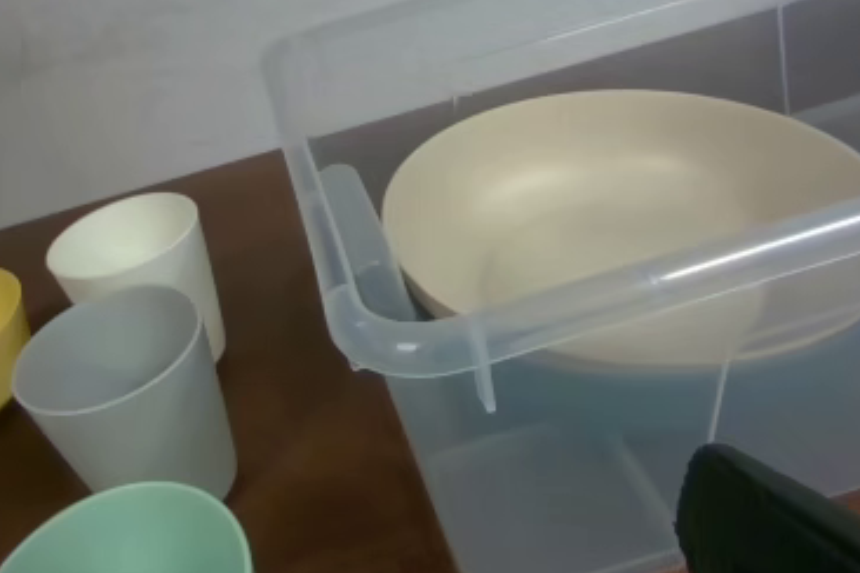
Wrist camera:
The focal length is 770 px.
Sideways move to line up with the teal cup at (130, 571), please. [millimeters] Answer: Left 59 mm.
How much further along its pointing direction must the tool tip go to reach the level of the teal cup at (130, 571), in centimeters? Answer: 9.1 cm.
